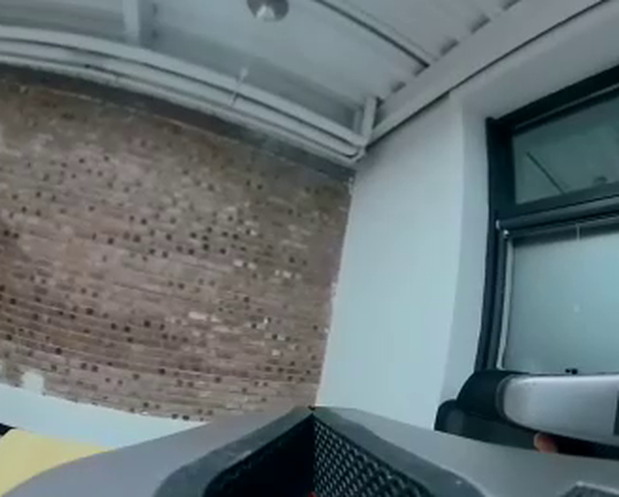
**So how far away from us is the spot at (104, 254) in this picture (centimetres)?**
150.4

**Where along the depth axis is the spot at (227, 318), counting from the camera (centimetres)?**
178.3

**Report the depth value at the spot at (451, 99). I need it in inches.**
57.4

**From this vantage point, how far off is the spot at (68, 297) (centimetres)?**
137.7

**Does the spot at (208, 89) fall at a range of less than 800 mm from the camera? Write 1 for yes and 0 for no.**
0

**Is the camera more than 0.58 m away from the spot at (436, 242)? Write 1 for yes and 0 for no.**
1

